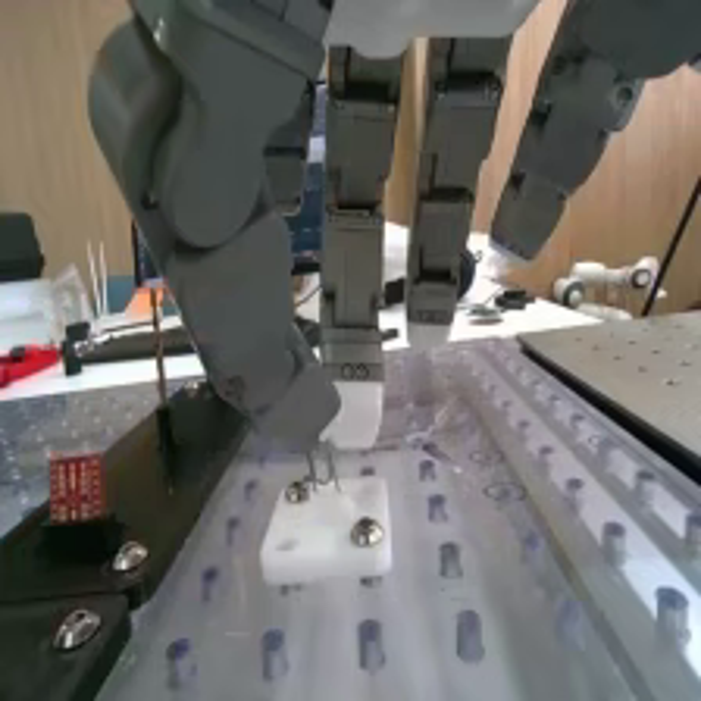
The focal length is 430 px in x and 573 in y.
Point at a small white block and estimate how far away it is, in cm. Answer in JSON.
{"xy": [327, 539], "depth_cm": 13.2}
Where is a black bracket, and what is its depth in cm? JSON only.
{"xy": [173, 486], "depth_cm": 17.6}
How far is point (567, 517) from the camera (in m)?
0.140
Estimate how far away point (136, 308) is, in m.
0.992
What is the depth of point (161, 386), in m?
0.216
